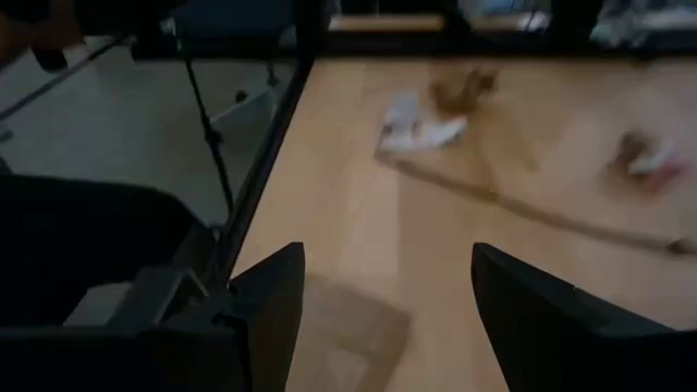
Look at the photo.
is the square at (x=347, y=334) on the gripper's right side no
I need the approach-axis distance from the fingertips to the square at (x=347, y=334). Around 0.079m forward.
